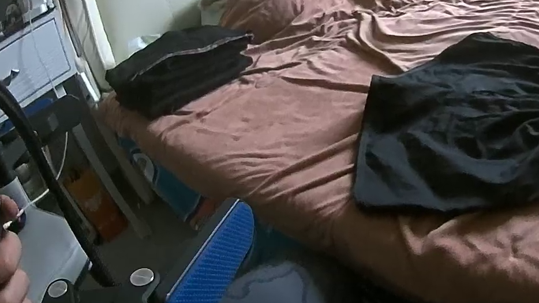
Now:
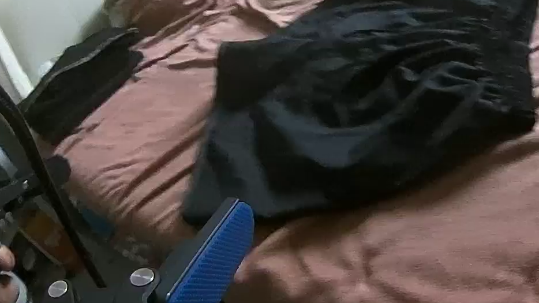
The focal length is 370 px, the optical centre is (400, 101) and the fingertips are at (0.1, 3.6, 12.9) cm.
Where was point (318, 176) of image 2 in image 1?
[477, 188]
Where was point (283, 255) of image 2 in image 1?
[453, 237]
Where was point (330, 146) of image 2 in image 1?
[484, 169]
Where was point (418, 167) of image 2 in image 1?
out of view
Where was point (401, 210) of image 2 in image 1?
[532, 215]
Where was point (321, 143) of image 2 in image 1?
[476, 166]
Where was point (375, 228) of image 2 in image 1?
[517, 224]
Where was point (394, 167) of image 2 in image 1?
[530, 187]
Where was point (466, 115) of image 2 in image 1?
out of view
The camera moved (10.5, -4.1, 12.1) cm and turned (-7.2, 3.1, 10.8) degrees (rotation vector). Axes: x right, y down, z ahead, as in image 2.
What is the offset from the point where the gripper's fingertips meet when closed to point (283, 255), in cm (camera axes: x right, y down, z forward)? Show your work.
Match in image 1: (453, 237)
Lens distortion: too large to triangulate
Estimated depth ≈ 24.4 cm
Right of the camera ≈ -8.5 cm
Down from the camera ≈ 11.2 cm
From the fingertips = (right, down, depth) - fingertips = (-8.5, 11.2, 24.4) - (0.1, 3.6, 12.9) = (-8.6, 7.6, 11.5) cm
If I closed now, would that point be between the fingertips? no
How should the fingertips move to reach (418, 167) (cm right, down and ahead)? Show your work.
Match in image 1: out of view, so can't triangulate
Estimated depth ≈ 28.1 cm
Right of the camera = (x - centre x) * depth / focal length = (418 - 400) * 28.1 / 370 = 1.4 cm
Down from the camera = (y - centre y) * depth / focal length = (167 - 101) * 28.1 / 370 = 5.0 cm
From the fingertips = (right, down, depth) - fingertips = (1.4, 5.0, 28.1) - (0.1, 3.6, 12.9) = (1.3, 1.4, 15.2) cm
If I closed now, would that point be between the fingertips? no
